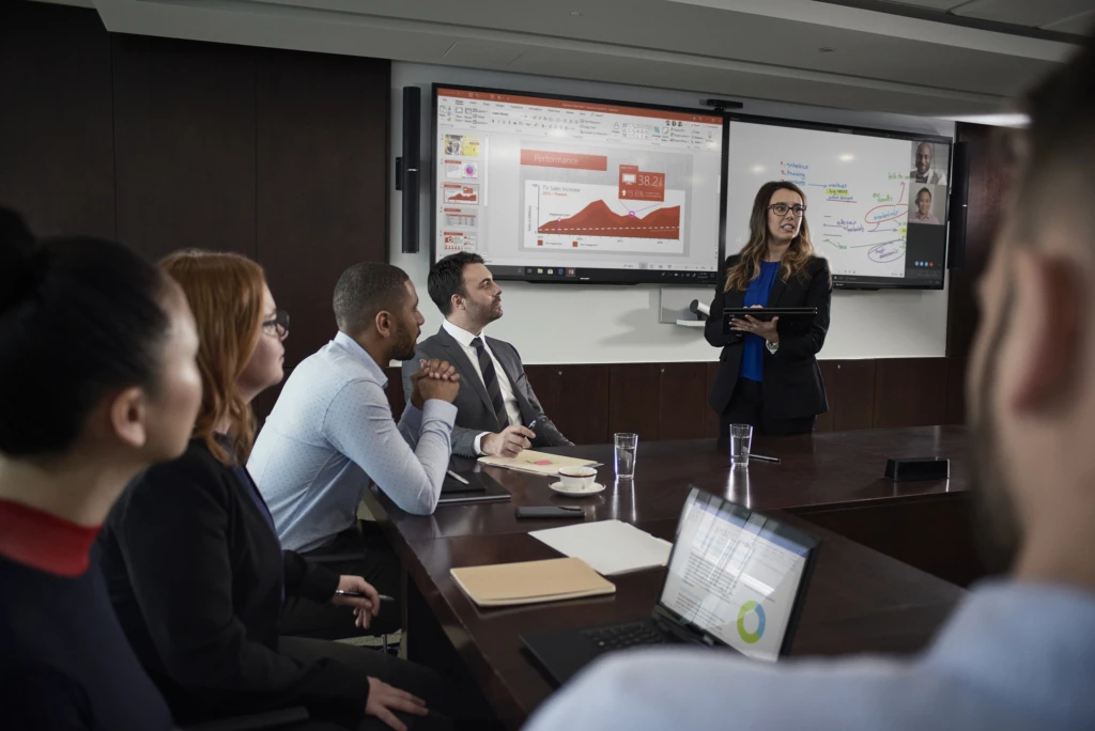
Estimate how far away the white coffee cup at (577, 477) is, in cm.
202.3
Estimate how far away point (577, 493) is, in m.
2.023
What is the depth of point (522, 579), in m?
1.363
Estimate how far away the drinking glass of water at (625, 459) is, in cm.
219.5
